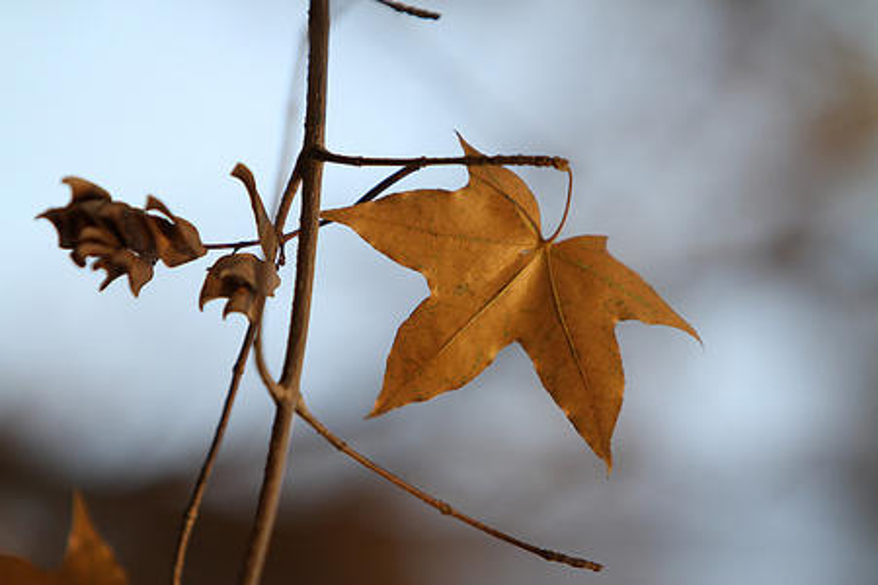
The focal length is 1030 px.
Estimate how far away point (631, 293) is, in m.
0.26
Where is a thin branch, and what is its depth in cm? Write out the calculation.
Pixel: (438, 502)
Edge pixels: (297, 412), (601, 568)
Apparent span = sqrt((601 - 297)^2 + (568 - 412)^2) = 342 px
Physical span: about 7.0 cm
Distance = focal length * physical span / apparent span = 1030 * 7.0 / 342 = 21.1 cm
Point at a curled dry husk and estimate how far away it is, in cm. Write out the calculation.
Pixel: (121, 234)
Edge pixels: (41, 213), (203, 254)
Apparent span = sqrt((203 - 41)^2 + (254 - 213)^2) = 167 px
Physical span: about 3.5 cm
Distance = focal length * physical span / apparent span = 1030 * 3.5 / 167 = 21.6 cm
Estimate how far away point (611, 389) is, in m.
0.25
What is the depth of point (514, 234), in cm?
26.3
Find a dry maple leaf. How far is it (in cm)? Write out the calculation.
Pixel: (506, 295)
Edge pixels: (334, 209), (623, 377)
Apparent span = sqrt((623 - 334)^2 + (377 - 209)^2) = 334 px
Physical span: about 8.3 cm
Distance = focal length * physical span / apparent span = 1030 * 8.3 / 334 = 25.6 cm
